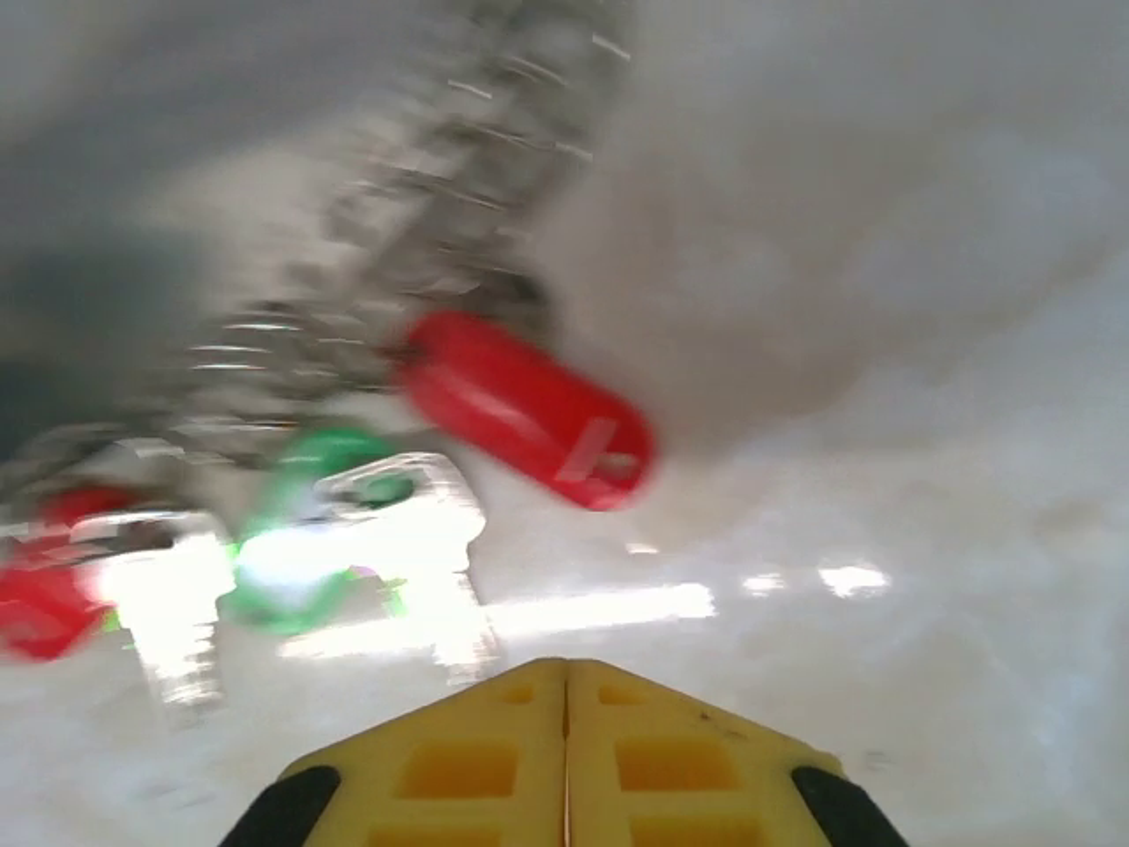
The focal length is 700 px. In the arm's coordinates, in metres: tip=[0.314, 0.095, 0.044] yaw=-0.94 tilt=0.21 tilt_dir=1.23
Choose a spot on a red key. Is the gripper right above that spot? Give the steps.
Red key: at (487, 387)
Spot straight below the gripper: (591, 564)
Offset right in the picture ≈ -0.018 m
Offset up in the picture ≈ 0.035 m
Picture right, in the arm's axes = (cos(yaw), sin(yaw)) = (cos(-0.94), sin(-0.94)) = (0.590, -0.808)
Picture up, in the arm's axes = (-sin(yaw), cos(yaw)) = (0.808, 0.590)
Move = offset right * picture right + offset up * picture up = -0.018 * (0.590, -0.808) + 0.035 * (0.808, 0.590) = (0.018, 0.035) m
Goal = tip + move = (0.314, 0.095) + (0.018, 0.035) = (0.332, 0.130) m
Distance to move = sqrt(0.018^2 + 0.035^2) = 0.039 m
Lined up (within 0.02 m)? 0.039 >= 0.02, so no
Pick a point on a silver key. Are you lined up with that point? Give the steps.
Silver key: at (417, 537)
Spot straight below the gripper: (591, 564)
Offset right in the picture ≈ -0.034 m
Offset up in the picture ≈ 0.005 m
Picture right, in the arm's axes = (cos(yaw), sin(yaw)) = (cos(-0.94), sin(-0.94)) = (0.590, -0.808)
Picture up, in the arm's axes = (-sin(yaw), cos(yaw)) = (0.808, 0.590)
Move = offset right * picture right + offset up * picture up = -0.034 * (0.590, -0.808) + 0.005 * (0.808, 0.590) = (-0.016, 0.030) m
Goal = tip + move = (0.314, 0.095) + (-0.016, 0.030) = (0.298, 0.125) m
Distance to move = sqrt((-0.016)^2 + 0.030^2) = 0.034 m
Lined up (within 0.02 m)? 0.034 >= 0.02, so no
